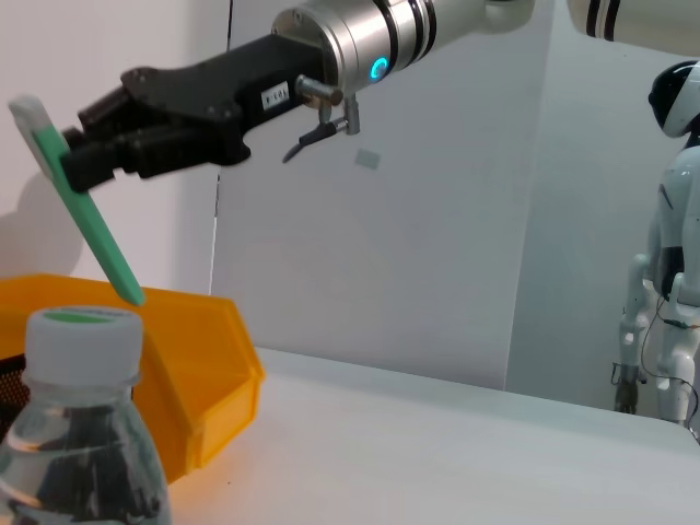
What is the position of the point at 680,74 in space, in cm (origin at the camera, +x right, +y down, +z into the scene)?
(97.6, -54.8, 193.8)

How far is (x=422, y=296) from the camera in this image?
859mm

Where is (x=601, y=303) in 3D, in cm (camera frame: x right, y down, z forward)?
(95.7, 14.3, 248.1)

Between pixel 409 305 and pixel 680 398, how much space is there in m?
1.251

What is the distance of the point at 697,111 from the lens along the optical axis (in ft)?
6.296

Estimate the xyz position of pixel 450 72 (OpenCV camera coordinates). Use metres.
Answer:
(0.133, -0.237, 0.824)

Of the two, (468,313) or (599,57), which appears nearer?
(468,313)

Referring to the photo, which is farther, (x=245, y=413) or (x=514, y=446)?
(x=514, y=446)

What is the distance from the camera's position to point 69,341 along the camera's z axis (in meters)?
0.186

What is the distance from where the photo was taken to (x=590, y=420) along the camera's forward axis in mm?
741

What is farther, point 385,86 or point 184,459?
point 385,86

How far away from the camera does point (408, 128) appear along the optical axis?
0.842 m

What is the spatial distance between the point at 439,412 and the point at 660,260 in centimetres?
158.1

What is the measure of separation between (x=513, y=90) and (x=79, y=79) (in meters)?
0.490

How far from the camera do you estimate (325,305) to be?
89.1 centimetres

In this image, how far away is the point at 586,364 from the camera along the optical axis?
8.248 ft

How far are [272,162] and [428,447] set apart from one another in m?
0.448

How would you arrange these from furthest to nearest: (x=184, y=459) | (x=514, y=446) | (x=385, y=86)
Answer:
(x=385, y=86)
(x=514, y=446)
(x=184, y=459)

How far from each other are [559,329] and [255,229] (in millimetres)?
1899

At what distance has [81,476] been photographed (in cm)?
18.7

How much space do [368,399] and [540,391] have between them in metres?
2.014

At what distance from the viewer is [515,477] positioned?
1.847ft

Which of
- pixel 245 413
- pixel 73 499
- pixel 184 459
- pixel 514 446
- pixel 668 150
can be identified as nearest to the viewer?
pixel 73 499
